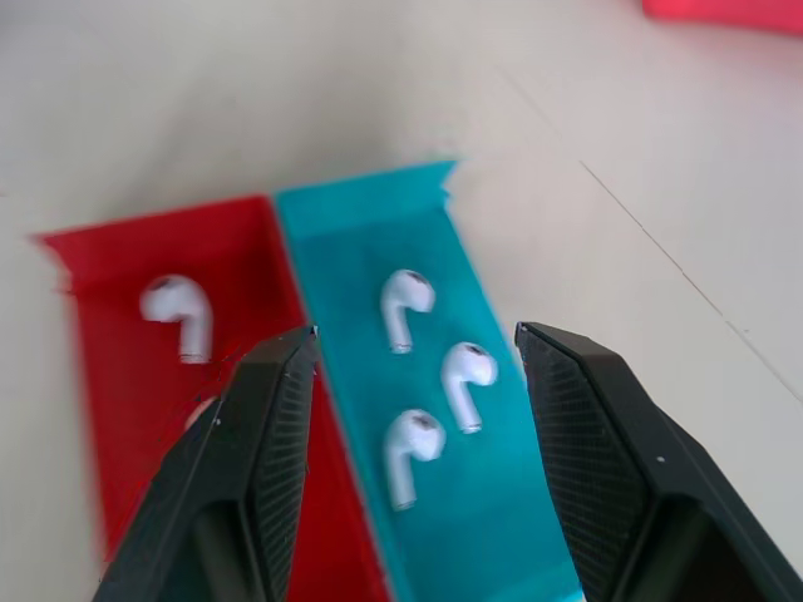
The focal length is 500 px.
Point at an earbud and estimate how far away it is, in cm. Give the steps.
Location: (417, 435)
Endpoints: (389, 490), (428, 414)
Size in pixels = √((428 − 389)² + (490 − 414)²) = 85 px
Real size ≈ 3.0 cm
Distance from the camera = focal length × real size / size in pixels = 500 × 3.0 / 85 = 17.6 cm
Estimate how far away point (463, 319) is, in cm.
21.2
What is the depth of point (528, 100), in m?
0.281
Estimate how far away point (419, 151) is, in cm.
22.9
